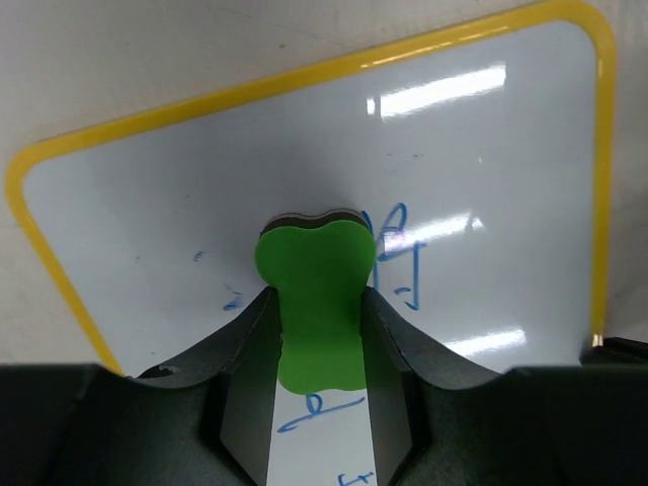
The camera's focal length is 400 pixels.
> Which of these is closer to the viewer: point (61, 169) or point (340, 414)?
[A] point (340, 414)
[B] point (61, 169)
B
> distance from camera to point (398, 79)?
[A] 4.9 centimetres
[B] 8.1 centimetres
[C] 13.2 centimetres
C
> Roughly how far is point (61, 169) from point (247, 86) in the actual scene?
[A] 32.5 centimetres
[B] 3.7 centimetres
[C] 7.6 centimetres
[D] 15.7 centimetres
C
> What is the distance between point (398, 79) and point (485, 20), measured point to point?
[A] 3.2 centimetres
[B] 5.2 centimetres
A
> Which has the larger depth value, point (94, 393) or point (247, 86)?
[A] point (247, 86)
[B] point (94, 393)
A
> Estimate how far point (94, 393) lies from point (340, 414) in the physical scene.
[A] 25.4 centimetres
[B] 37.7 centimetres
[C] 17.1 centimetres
C
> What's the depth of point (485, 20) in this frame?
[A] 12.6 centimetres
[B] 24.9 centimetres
A
